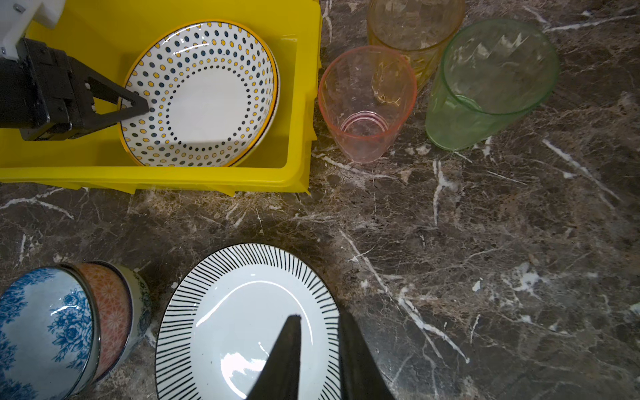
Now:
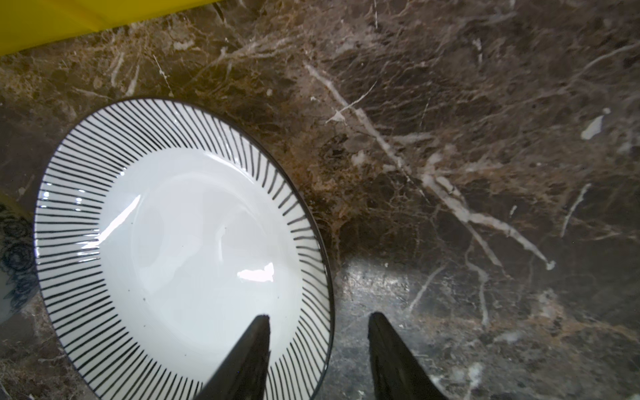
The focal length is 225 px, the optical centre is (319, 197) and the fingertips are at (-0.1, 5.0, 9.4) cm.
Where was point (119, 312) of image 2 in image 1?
[193, 370]
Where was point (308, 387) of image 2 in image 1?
out of view
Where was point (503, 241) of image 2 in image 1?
[442, 342]
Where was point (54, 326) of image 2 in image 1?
[156, 374]
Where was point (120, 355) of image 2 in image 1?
out of view
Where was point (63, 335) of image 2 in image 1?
[159, 383]
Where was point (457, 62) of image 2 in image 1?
[413, 243]
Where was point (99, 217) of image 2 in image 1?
[201, 299]
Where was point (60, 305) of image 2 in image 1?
[163, 359]
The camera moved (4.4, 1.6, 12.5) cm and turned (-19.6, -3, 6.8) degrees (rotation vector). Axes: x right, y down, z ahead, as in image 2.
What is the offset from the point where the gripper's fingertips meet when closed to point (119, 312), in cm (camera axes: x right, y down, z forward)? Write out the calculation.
Same point in image 1: (193, 370)
Lens distortion: small
Corrected for the turn = (193, 370) rotated by (19.6, 3, -6.8) degrees = (241, 277)
Disparity in x = 241 − 119 = 122 px
Pixels from centre = 241 − 319 = -78 px
Depth = (focal length × move right − pixels from centre × move ahead) / disparity = (225 × 4.4 − (-78) × 12.5) / 122 = (990 − (-975)) / 122 = 1965 / 122 = 16.1 cm
Right of the camera ≈ -14.4 cm
Down from the camera ≈ 7.7 cm
Offset = (right, down, depth) − fingertips = (-14.4, 7.7, 16.1) − (-0.1, 5.0, 9.4) = (-14.3, 2.7, 6.7) cm
Between the fingers? no
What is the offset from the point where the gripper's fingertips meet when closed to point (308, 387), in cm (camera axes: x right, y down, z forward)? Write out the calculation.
Same point in image 1: out of view, so can't triangulate
Estimated depth ≈ 11.6 cm
Right of the camera ≈ -0.6 cm
Down from the camera ≈ 9.2 cm
Offset = (right, down, depth) − fingertips = (-0.6, 9.2, 11.6) − (-0.1, 5.0, 9.4) = (-0.5, 4.2, 2.2) cm
Between the fingers? no
